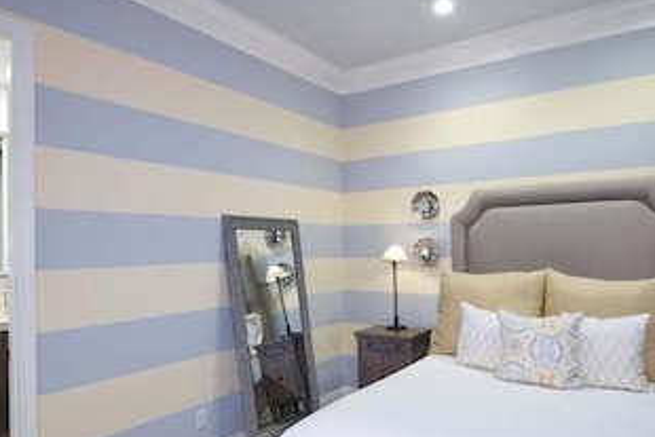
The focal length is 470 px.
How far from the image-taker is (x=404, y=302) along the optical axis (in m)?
3.96

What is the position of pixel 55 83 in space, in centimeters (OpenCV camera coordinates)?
(-132, -66, 244)

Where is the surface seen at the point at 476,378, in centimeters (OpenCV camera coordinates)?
(82, 88, 251)

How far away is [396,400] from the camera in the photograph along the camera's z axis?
2205 millimetres

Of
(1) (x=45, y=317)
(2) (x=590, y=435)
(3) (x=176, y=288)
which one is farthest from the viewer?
(3) (x=176, y=288)

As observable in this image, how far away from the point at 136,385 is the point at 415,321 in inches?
86.1

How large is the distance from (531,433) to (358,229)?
2658mm

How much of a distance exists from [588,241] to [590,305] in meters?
0.53

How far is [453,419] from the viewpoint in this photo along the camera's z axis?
1.95 meters

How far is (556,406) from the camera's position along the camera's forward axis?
6.77 ft

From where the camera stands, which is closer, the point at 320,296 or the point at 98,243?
the point at 98,243

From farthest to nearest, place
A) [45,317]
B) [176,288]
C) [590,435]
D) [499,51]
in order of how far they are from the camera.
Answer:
[499,51]
[176,288]
[45,317]
[590,435]

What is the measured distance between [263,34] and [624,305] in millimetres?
2935

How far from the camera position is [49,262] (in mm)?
2359

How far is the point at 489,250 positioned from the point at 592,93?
1.27m

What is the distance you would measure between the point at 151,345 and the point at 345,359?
194 cm

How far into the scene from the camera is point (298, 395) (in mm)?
3532

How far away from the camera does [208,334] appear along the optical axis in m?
3.10

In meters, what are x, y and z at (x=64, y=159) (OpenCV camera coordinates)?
(-1.29, -0.28, 2.44)

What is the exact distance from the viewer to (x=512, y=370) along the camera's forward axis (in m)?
2.45

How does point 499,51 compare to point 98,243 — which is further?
point 499,51

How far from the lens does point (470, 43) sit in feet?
11.8
